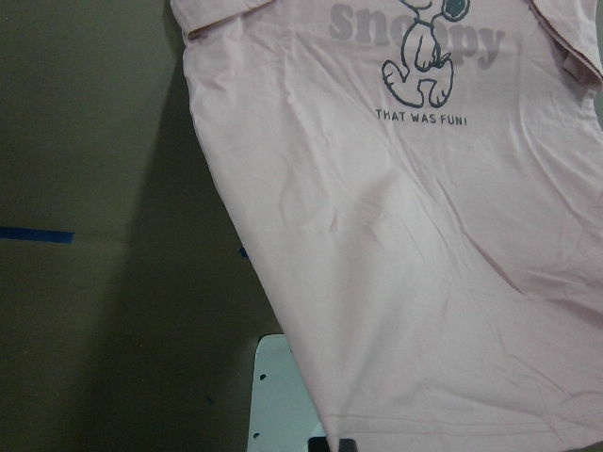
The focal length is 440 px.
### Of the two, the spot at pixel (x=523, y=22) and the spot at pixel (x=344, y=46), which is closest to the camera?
The spot at pixel (x=344, y=46), I think.

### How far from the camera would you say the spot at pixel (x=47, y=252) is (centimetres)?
About 36.4 cm from the camera.

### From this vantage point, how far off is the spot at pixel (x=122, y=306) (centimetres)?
It's roughly 38.2 cm from the lens.

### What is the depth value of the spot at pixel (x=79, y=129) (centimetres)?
Maybe 37.4 cm.

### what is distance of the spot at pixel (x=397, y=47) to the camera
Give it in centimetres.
It's roughly 43.0 cm from the lens.

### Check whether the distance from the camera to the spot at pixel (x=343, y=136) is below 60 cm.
yep

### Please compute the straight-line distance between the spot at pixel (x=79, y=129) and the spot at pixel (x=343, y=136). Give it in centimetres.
My estimate is 22.8 cm.

